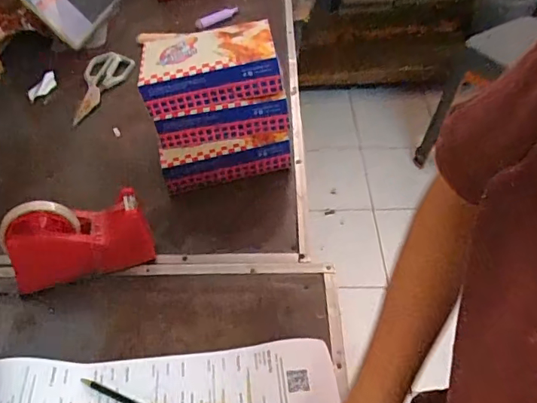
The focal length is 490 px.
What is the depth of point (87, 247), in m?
0.54
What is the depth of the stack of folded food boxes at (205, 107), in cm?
67.5
